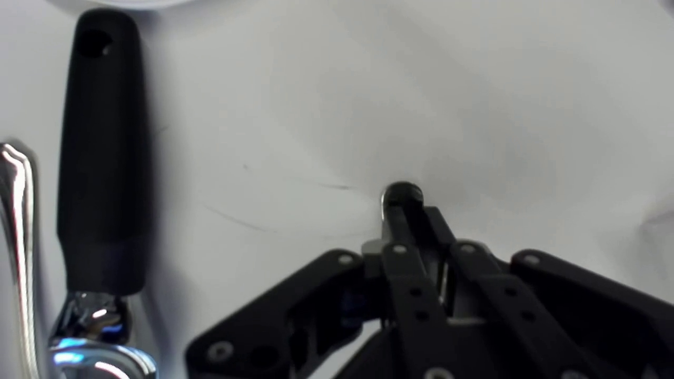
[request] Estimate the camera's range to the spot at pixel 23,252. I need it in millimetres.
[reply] 180
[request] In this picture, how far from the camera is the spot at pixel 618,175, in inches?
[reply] 7
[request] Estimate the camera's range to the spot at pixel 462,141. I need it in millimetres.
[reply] 173
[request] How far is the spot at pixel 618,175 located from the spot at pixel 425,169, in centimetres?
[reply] 9
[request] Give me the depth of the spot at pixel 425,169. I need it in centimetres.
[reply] 18
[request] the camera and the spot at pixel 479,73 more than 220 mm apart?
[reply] No.
